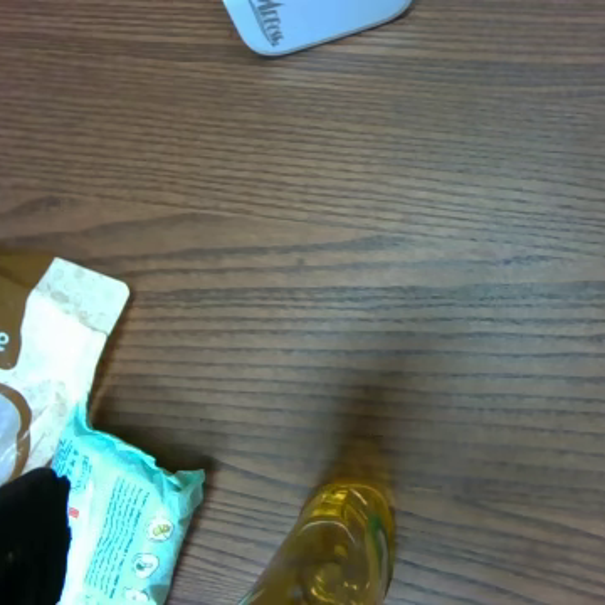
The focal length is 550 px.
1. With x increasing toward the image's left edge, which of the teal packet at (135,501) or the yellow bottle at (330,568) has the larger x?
the teal packet
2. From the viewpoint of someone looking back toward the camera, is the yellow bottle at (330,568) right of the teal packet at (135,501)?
no
